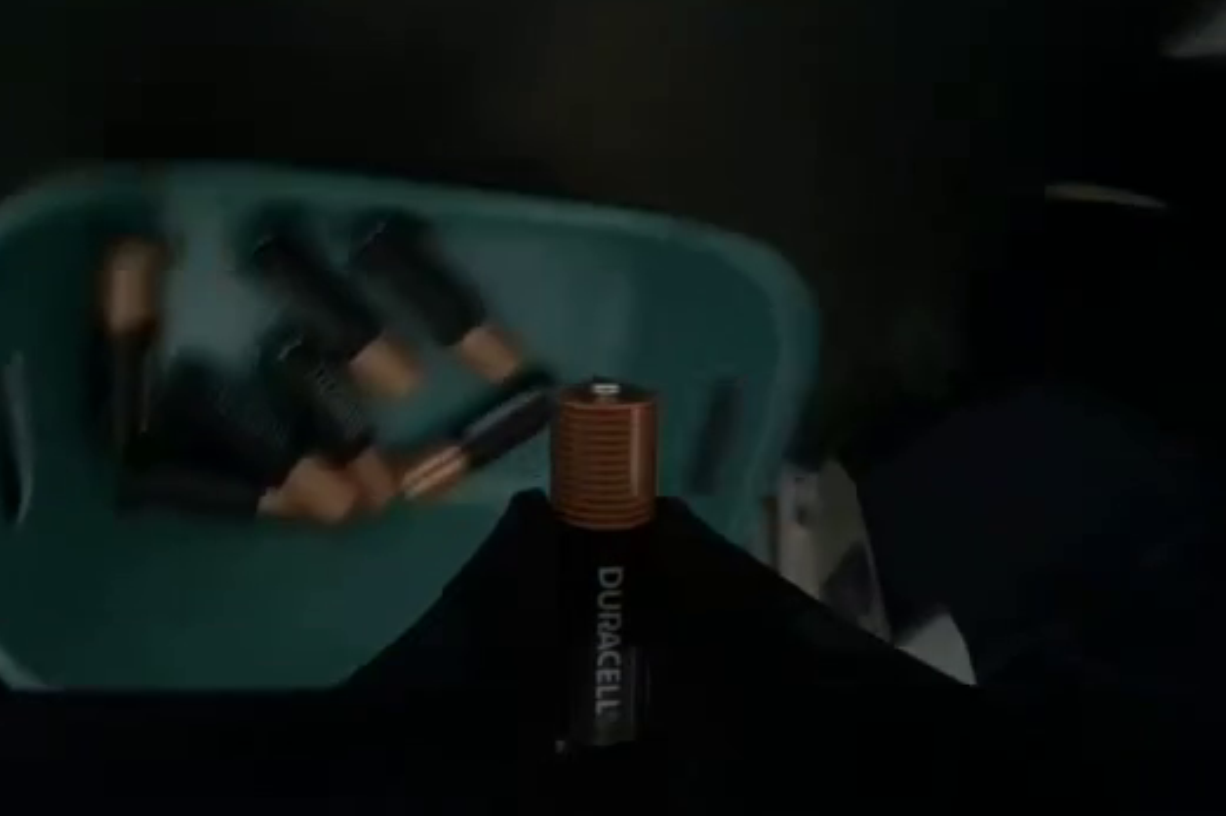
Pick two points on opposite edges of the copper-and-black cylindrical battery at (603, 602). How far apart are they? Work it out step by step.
Physical size ≈ 4.6 cm
Opposite edges: (603, 379), (603, 744)
Apparent size = 744 - 379 = 365 px
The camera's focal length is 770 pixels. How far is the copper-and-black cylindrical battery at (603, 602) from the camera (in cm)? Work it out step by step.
Depth = focal length * physical size / apparent size = 770 * 4.6 / 365 = 9.7 cm
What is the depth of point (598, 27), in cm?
18.6
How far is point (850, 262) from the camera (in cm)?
24.6
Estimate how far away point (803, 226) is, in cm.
23.3
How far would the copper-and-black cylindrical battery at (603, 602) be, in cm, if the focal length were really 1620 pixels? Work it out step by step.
Depth = focal length * physical size / apparent size = 1620 * 4.6 / 365 = 20.4 cm
